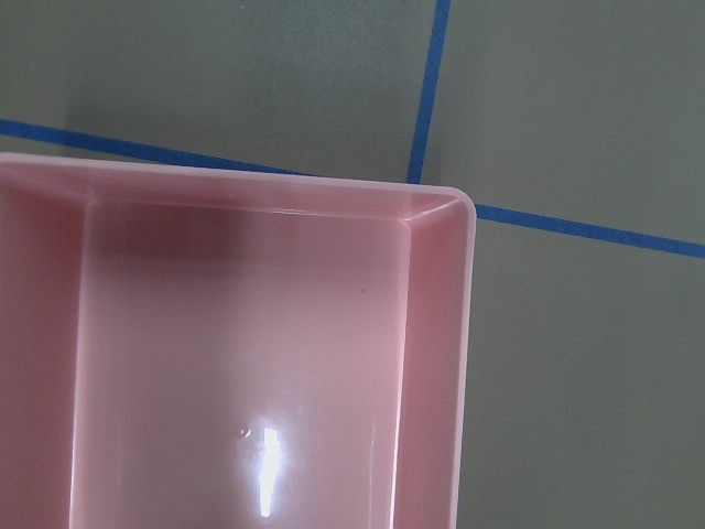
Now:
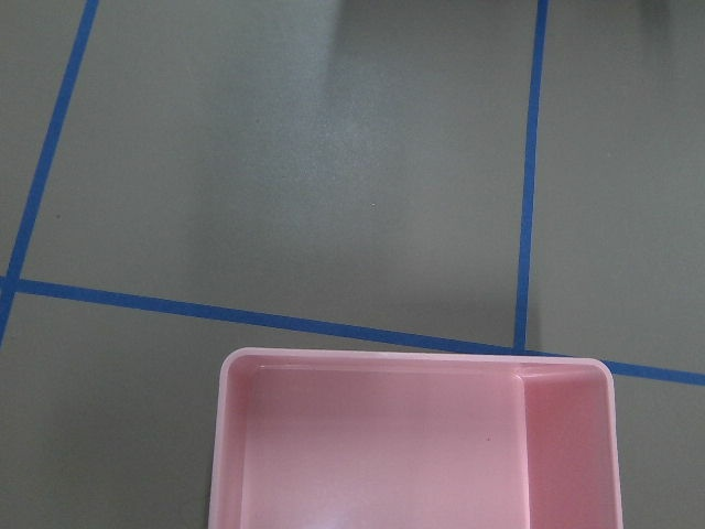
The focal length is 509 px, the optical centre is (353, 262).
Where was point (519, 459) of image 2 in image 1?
[397, 313]
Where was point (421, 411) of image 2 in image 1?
[286, 256]
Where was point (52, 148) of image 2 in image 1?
out of view
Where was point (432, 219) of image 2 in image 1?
[315, 27]
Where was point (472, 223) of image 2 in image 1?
[366, 34]
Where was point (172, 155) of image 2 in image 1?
out of view
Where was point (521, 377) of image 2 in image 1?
[407, 223]
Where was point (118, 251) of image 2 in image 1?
out of view
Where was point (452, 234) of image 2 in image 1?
[339, 47]
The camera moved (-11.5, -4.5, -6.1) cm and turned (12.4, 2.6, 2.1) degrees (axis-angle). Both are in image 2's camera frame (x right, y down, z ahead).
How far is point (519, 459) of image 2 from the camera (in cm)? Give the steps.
Match in image 1: (397, 313)
Lens distortion: small
With the camera's turn undone = (397, 313) rotated by (-12.4, -2.6, -2.1) degrees = (379, 427)
Shift in x = 379 − 519 = -140 px
Pixels from centre = 379 − 353 = 26 px
Depth = (focal length × move right − pixels from centre × move ahead) / shift = (509 × (-11.5) − 26 × (-6.1)) / (-140) = (-5853.5 − (-158.6)) / (-140) = -5694.9 / (-140) = 40.7 cm
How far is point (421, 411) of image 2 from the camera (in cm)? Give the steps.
Match in image 1: (286, 256)
Lens distortion: small
With the camera's turn undone = (286, 256) rotated by (-12.4, -2.6, -2.1) degrees = (262, 371)
Shift in x = 262 − 421 = -159 px
Pixels from centre = 262 − 353 = -91 px
Depth = (focal length × move right − pixels from centre × move ahead) / shift = (509 × (-11.5) − (-91) × (-6.1)) / (-159) = (-5853.5 − 555.1) / (-159) = -6408.6 / (-159) = 40.3 cm
